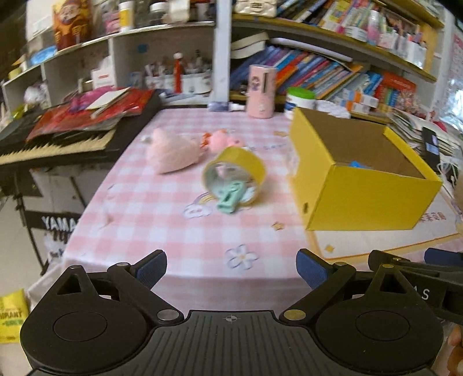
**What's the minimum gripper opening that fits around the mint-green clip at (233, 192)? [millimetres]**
27 millimetres.

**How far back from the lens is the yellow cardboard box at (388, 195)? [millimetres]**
252 millimetres.

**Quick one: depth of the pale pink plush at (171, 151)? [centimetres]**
35.7 centimetres.

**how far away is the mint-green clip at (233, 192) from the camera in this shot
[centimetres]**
32.7 centimetres.

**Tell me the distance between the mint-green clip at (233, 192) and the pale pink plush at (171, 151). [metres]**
0.133 metres.

